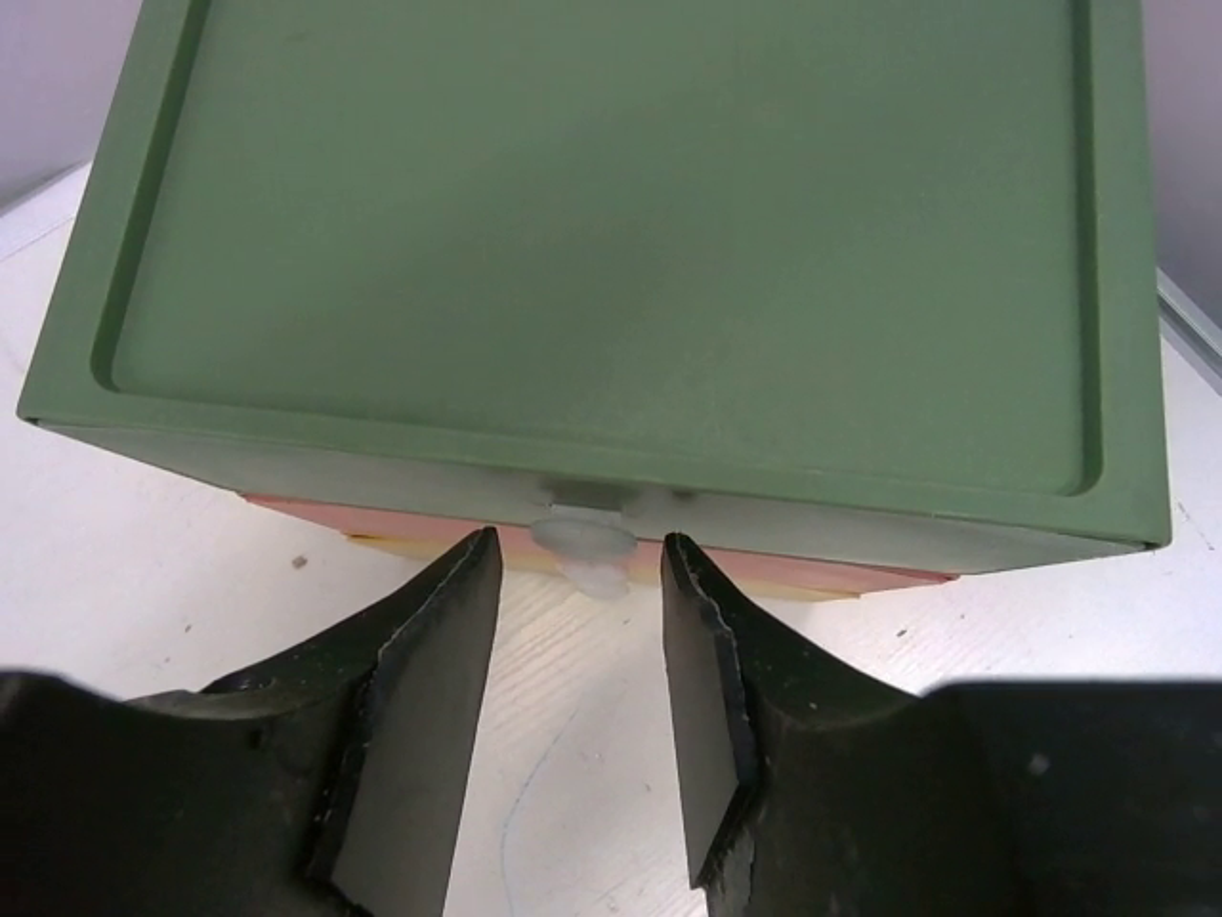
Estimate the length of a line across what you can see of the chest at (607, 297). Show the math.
True size ≈ 18.3 cm
Edge pixels: (52, 297), (1154, 297)
Apparent size = 1154 - 52 = 1102 px
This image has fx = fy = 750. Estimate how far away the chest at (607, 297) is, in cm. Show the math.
Distance from the camera = focal length · true size / apparent size = 750 · 18.3 / 1102 = 12.5 cm
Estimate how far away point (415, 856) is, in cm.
8.7
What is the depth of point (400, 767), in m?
0.08
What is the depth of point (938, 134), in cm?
12.8
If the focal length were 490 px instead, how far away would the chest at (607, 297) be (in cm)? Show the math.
Distance from the camera = focal length · true size / apparent size = 490 · 18.3 / 1102 = 8.1 cm
